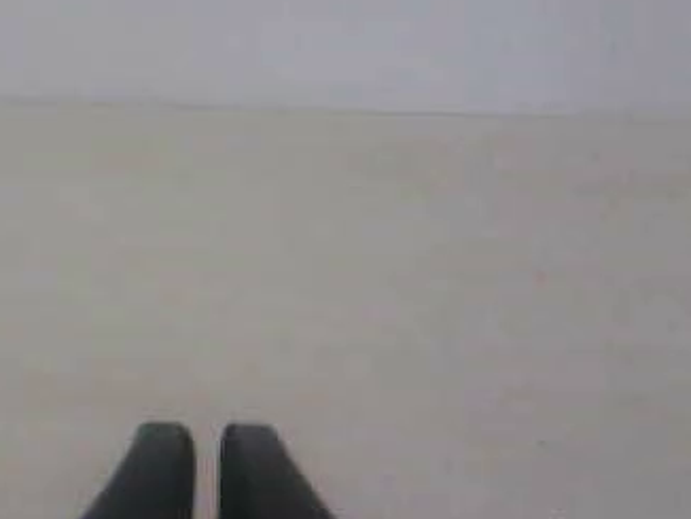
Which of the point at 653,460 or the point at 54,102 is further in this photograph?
the point at 54,102

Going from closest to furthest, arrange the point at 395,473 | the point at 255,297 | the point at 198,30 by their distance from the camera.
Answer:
1. the point at 395,473
2. the point at 255,297
3. the point at 198,30

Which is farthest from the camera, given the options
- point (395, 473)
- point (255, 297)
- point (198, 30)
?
point (198, 30)

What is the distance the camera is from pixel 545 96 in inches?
26.93

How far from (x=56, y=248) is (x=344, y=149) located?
0.202 meters

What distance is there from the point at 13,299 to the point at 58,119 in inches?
8.11

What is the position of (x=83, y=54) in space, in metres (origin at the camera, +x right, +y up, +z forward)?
(-0.164, 0.129, 0.642)

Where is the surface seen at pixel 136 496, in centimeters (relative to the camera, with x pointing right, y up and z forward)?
(-1.9, -2.1, 9.2)

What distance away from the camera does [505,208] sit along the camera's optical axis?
58.9cm

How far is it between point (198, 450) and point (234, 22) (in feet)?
1.847

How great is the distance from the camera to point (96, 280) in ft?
1.620

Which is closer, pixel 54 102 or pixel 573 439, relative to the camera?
pixel 573 439

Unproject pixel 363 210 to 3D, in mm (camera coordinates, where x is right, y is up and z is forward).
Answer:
(10, 27, 575)

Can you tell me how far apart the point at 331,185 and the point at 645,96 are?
22.4 centimetres

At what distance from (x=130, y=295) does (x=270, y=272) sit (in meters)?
0.071

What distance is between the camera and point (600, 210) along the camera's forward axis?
23.44 inches

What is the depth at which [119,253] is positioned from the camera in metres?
0.518

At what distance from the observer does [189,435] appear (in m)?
0.107

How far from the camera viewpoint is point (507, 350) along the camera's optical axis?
1.555 feet

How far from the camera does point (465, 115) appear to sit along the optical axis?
0.689 m

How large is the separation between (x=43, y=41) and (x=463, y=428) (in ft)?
1.229

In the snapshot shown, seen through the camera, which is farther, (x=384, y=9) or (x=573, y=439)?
(x=384, y=9)

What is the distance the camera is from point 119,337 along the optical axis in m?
0.456
